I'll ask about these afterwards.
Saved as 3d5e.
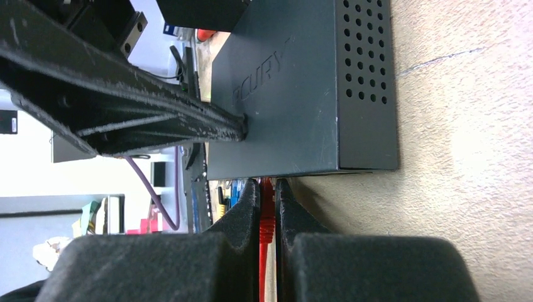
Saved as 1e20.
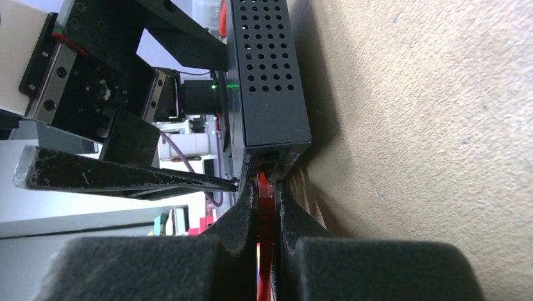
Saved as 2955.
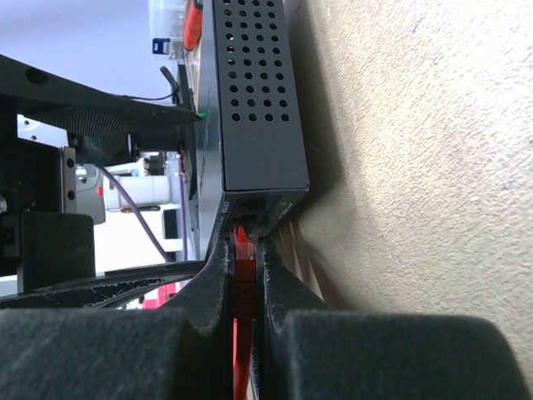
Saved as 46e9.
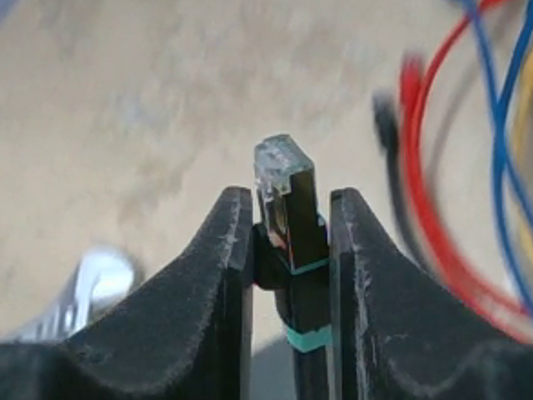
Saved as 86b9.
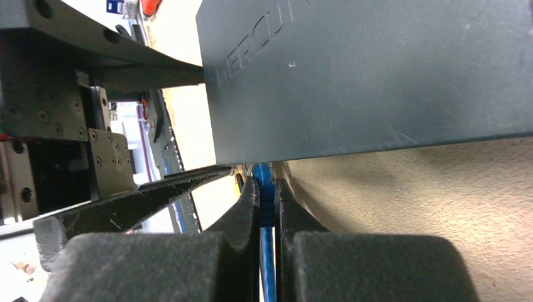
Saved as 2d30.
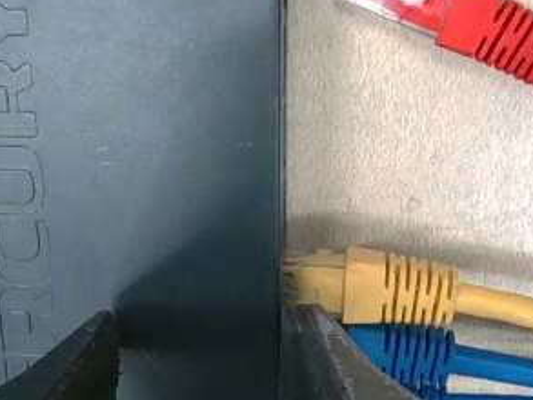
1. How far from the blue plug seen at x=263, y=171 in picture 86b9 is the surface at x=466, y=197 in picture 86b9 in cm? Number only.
8.7
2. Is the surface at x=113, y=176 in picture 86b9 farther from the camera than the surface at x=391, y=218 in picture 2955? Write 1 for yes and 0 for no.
1
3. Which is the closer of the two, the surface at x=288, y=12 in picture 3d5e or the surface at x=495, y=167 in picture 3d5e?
surface at x=495, y=167 in picture 3d5e
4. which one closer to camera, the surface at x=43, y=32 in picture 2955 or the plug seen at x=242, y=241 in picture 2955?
plug seen at x=242, y=241 in picture 2955
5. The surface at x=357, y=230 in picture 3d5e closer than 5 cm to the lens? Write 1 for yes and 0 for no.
0
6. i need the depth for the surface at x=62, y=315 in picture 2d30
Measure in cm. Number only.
14.9
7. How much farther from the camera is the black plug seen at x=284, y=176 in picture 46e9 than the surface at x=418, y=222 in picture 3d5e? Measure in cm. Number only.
4.9
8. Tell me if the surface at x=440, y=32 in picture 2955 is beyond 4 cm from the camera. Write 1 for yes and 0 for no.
1
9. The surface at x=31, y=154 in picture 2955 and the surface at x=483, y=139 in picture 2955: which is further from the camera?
surface at x=31, y=154 in picture 2955
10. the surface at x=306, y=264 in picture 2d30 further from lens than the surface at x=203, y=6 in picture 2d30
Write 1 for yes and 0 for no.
1
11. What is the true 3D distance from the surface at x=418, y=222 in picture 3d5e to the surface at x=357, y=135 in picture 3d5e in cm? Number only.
3.5
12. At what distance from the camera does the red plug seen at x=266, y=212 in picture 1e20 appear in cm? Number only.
9.9
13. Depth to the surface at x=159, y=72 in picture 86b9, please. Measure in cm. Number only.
16.1
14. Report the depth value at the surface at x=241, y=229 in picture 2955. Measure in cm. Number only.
13.7
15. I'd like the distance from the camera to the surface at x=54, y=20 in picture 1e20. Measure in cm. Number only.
15.6
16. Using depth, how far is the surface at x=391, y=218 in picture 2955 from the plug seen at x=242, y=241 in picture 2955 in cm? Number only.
5.4
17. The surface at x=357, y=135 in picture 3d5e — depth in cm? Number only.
8.4
